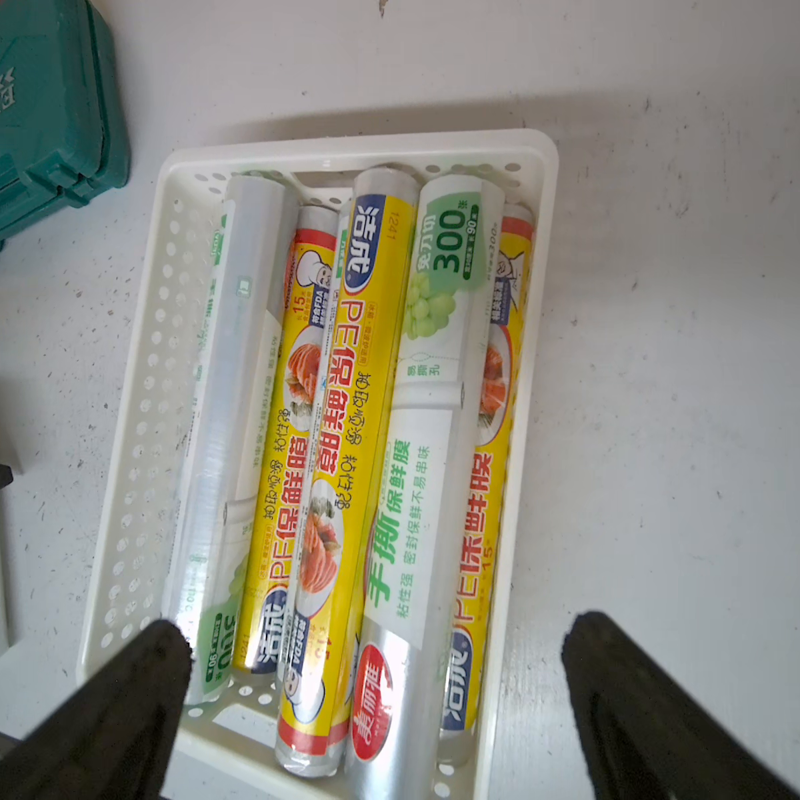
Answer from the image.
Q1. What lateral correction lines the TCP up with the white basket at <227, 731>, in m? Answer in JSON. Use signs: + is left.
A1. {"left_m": 0.084}

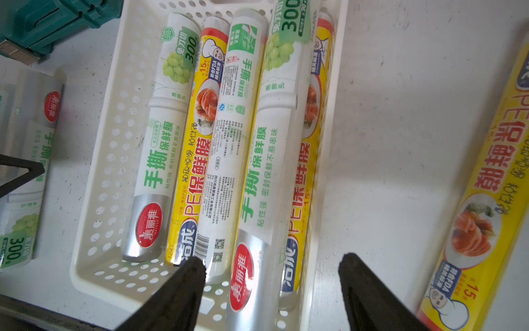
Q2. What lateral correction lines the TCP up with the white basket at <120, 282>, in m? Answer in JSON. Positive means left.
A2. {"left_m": 0.165}

